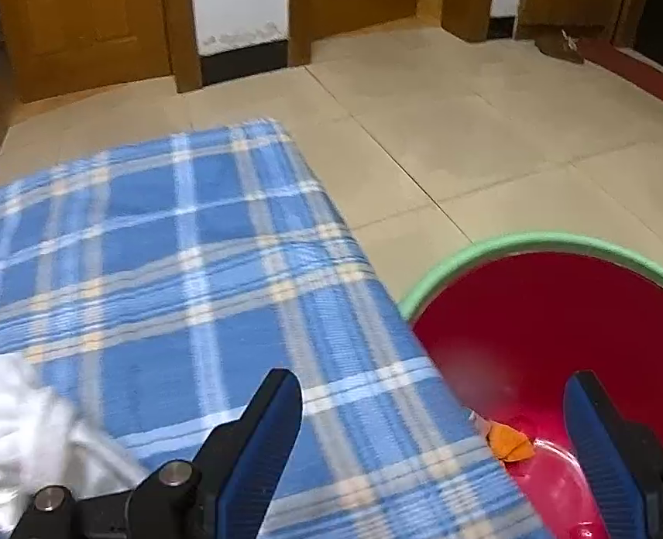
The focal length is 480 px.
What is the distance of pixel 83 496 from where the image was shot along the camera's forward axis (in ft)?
0.526

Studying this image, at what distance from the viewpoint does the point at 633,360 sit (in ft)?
1.014

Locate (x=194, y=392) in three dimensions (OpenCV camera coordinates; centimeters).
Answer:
(-6.7, 5.8, 21.7)

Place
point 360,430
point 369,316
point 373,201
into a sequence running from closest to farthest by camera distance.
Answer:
point 360,430 → point 369,316 → point 373,201

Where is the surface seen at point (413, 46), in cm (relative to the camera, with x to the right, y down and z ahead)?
(33.0, -99.9, 194.4)

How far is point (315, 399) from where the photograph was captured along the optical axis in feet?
0.696

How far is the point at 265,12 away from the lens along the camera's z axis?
1585 mm

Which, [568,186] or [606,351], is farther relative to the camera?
[568,186]

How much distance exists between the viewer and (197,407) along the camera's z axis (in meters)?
0.210

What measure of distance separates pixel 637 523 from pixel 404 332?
0.178 meters

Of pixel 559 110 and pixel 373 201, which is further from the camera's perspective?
pixel 559 110

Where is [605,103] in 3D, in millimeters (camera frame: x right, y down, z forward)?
(1078, -680, 1604)

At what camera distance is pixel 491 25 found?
1995mm

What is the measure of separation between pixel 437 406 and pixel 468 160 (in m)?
1.209

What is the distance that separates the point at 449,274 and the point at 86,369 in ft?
0.731

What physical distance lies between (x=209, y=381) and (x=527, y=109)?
5.365ft

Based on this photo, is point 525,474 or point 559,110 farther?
point 559,110

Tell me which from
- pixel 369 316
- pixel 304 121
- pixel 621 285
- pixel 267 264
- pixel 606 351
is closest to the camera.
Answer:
pixel 369 316

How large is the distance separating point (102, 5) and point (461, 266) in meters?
1.902

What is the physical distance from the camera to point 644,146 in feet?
4.502

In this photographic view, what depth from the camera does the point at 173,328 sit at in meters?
0.243

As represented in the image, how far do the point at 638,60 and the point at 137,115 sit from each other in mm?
2483

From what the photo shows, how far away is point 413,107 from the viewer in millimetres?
1529
